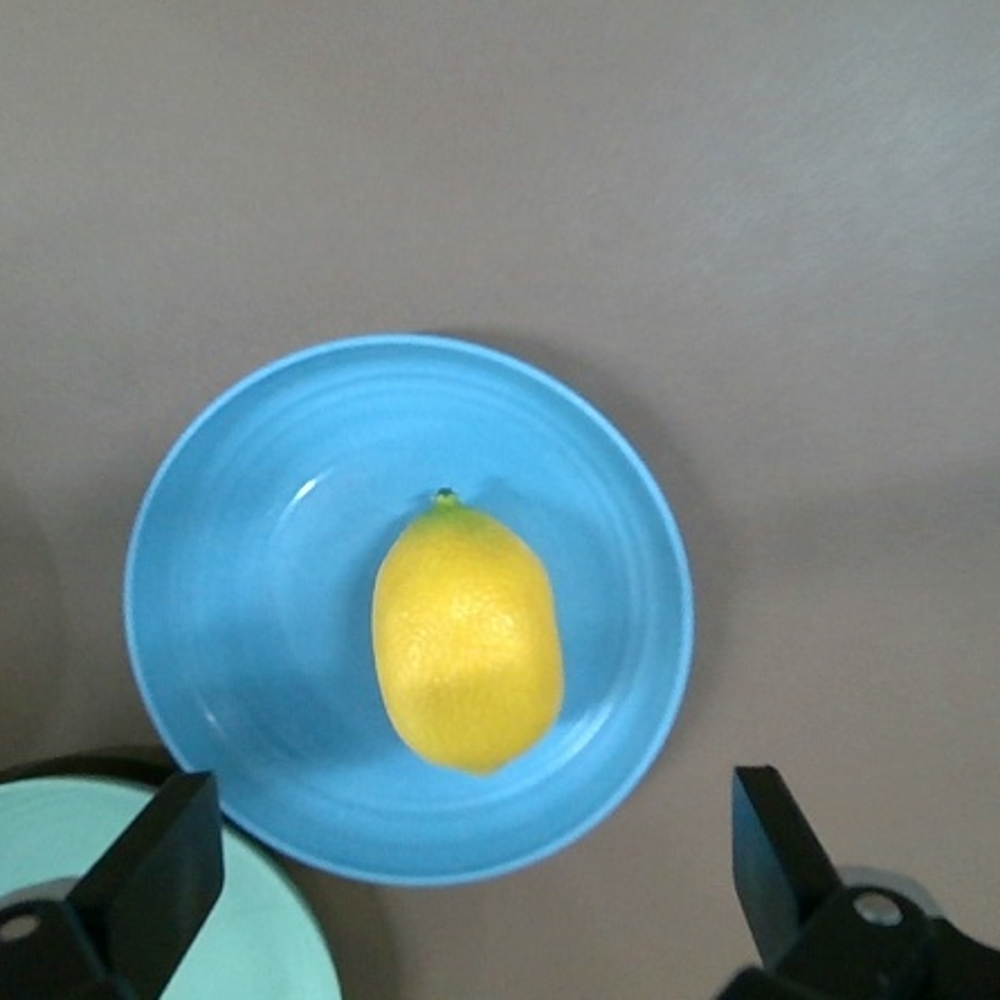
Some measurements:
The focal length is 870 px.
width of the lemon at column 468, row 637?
approximately 2.2 inches

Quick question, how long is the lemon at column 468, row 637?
approximately 3.6 inches

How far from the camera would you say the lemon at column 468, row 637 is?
approximately 10.0 inches

